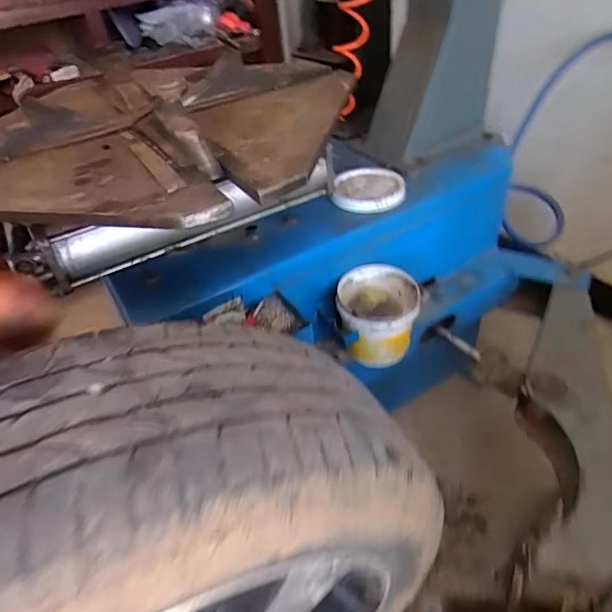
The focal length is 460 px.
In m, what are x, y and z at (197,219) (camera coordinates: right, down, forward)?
(-0.095, -0.077, 0.407)

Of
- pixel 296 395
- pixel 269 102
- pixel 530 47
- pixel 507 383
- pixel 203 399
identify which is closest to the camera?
pixel 203 399

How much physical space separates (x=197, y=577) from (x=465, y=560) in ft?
2.324

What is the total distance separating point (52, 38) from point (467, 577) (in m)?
1.720

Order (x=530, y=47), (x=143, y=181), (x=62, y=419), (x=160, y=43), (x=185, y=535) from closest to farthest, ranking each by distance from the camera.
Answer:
1. (x=185, y=535)
2. (x=62, y=419)
3. (x=143, y=181)
4. (x=530, y=47)
5. (x=160, y=43)

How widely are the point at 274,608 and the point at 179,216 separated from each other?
0.335 metres

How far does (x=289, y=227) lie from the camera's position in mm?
737

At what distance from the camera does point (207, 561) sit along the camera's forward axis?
0.267 metres

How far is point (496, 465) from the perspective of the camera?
0.916 metres

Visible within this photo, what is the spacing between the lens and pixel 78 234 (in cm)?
52.1

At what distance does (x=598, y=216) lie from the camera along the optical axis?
3.625 ft

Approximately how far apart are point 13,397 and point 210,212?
20.7cm

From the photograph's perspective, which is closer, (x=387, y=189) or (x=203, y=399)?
(x=203, y=399)

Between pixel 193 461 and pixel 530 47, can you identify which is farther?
pixel 530 47

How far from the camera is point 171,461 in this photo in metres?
0.279

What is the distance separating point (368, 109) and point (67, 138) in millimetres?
754

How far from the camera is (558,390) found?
681 mm

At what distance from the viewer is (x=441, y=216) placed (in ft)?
2.588

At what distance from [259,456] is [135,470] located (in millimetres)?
77

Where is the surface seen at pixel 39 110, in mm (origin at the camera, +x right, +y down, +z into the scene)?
(-324, -238, 563)

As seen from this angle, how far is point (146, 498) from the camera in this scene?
0.261 m

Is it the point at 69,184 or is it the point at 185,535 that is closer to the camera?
the point at 185,535

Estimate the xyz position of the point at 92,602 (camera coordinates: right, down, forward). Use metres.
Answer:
(-0.110, 0.153, 0.239)
